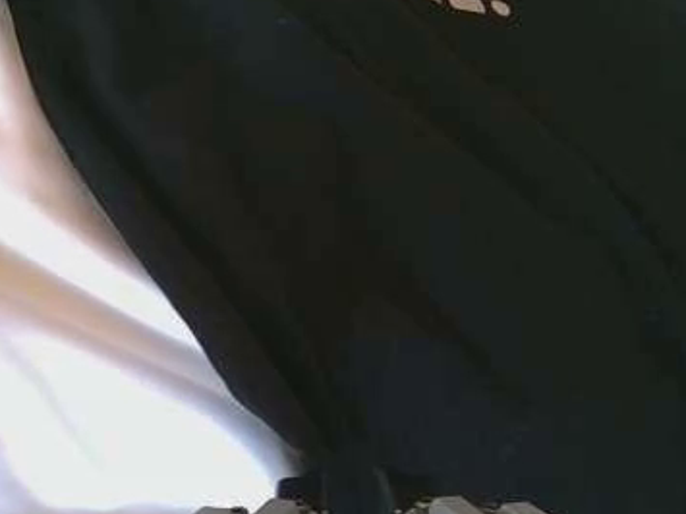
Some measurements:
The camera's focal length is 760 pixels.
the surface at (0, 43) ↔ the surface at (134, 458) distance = 7 inches
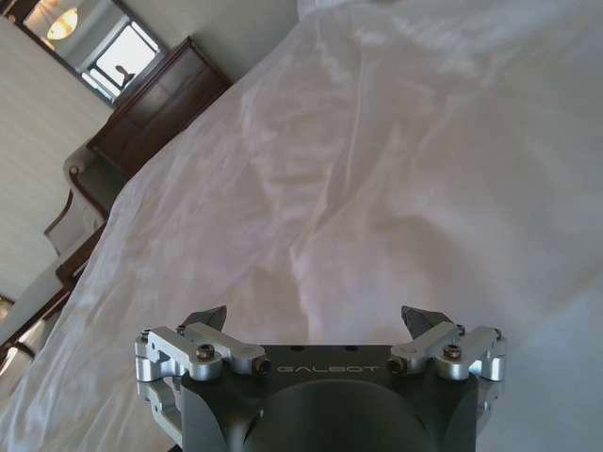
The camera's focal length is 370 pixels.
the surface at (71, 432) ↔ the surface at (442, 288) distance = 18 inches
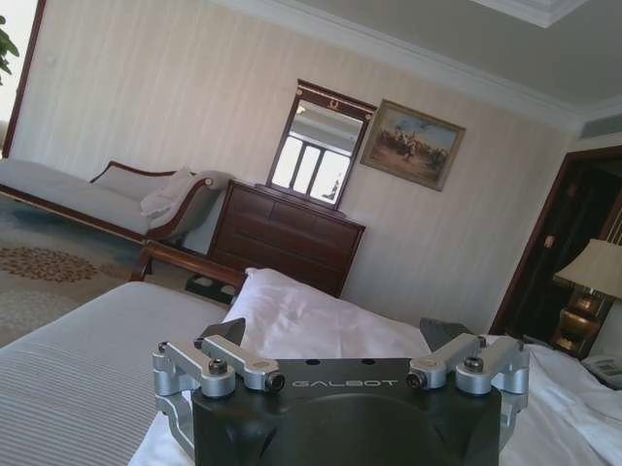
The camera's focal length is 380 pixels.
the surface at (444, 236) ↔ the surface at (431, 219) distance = 8 inches
